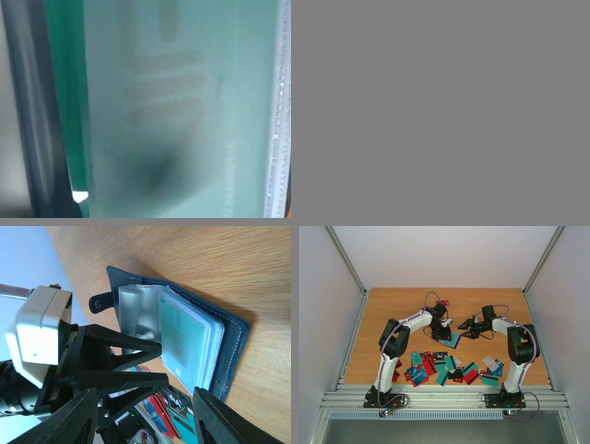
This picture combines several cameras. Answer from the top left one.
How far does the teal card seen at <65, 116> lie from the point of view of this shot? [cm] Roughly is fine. Somewhere near 9 cm.
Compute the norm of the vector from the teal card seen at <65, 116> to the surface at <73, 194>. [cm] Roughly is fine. Straight line: 2 cm.
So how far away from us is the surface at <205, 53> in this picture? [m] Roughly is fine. Depth: 0.09 m.
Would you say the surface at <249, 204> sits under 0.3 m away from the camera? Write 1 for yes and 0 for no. 1
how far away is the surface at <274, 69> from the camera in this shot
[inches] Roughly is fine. The camera is 4 in from the surface at <274, 69>.
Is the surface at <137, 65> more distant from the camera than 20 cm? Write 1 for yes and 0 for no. 0
